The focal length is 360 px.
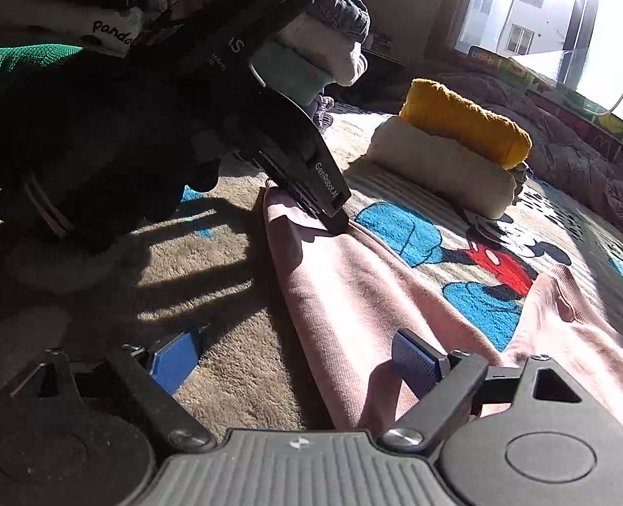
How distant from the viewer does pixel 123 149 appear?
0.14 m

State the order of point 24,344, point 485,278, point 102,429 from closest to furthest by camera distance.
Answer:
point 102,429 → point 24,344 → point 485,278

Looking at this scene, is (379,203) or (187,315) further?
(379,203)

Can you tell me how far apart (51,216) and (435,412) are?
0.566ft

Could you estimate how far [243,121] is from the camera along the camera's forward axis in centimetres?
16.3

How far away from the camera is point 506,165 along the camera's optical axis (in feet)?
1.48

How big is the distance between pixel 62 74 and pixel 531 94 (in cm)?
178.8

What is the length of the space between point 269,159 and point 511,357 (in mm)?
169

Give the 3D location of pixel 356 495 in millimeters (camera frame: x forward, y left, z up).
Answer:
(44, -7, -35)

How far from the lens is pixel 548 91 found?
1.28 metres

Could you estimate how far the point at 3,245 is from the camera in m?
0.15

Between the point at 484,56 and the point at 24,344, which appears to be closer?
the point at 24,344

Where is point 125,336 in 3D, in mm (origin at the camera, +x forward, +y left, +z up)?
(136, 78, -35)

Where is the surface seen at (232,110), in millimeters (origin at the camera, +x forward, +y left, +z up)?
(160, 37, 68)

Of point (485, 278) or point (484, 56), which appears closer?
point (485, 278)

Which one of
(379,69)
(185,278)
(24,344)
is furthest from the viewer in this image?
(379,69)

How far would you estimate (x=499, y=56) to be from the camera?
4.507 ft

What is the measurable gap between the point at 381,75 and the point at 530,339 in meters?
1.78

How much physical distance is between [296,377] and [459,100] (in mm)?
435

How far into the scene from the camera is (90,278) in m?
0.15

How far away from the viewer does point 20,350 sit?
0.11 meters

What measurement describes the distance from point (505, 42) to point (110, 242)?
1.90 meters

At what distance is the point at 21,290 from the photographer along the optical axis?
0.429ft
